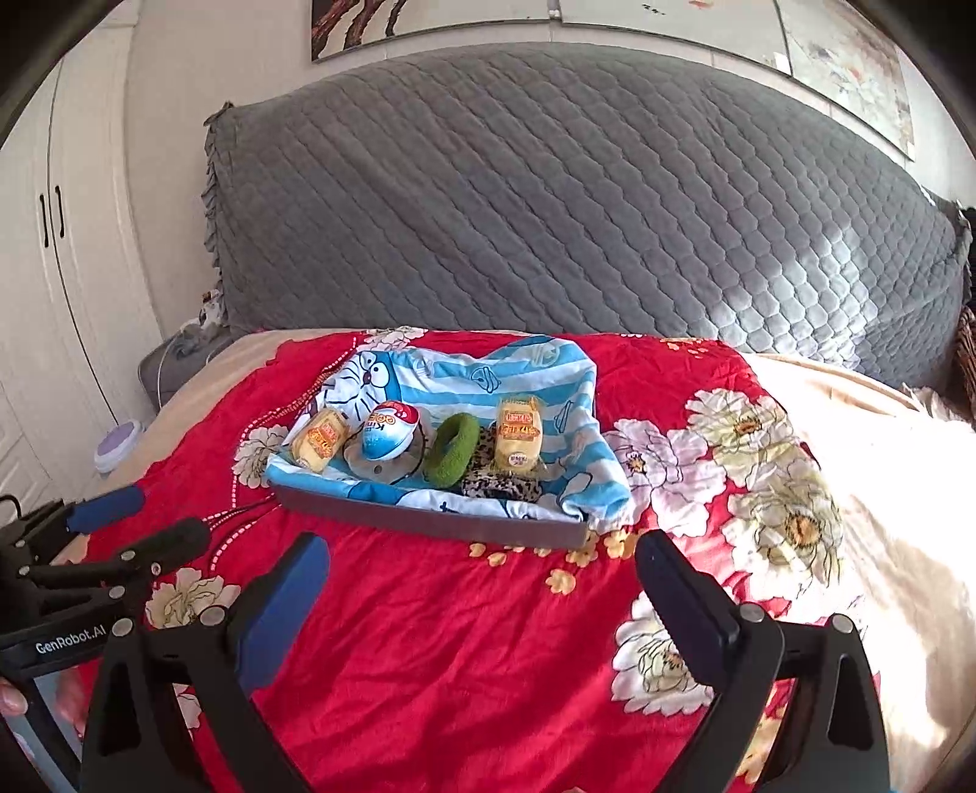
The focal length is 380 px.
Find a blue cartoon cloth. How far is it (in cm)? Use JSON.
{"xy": [584, 483], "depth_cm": 27.1}
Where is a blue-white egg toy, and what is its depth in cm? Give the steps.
Pixel: (388, 430)
Endpoints: (377, 460), (399, 401)
Span in the image = sqrt((399 - 377)^2 + (460 - 401)^2) = 63 px
Physical span ≈ 6.0 cm
Depth = focal length * physical span / span in the image = 380 * 6.0 / 63 = 36.2 cm
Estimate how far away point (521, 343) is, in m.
0.444
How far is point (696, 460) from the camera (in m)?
0.327
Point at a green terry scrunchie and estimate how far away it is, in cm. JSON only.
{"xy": [455, 441], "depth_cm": 32.2}
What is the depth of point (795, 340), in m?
0.544
